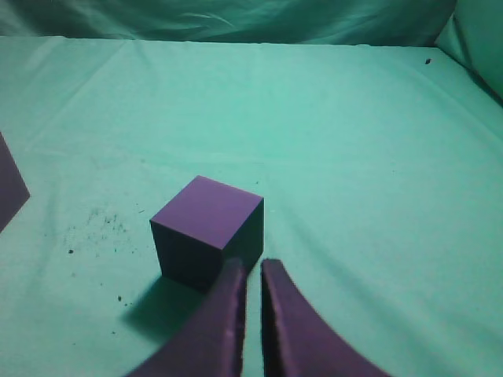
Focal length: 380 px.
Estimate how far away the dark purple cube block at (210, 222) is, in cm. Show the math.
Actual size ≈ 7.5 cm
Endpoints: (189, 286), (224, 184)
Size in pixels = √((224 - 189)² + (286 - 184)²) = 108 px
Distance = focal length · actual size / size in pixels = 380 · 7.5 / 108 = 26.4 cm
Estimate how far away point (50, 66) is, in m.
0.597
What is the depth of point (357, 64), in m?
0.577
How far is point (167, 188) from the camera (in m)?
0.359
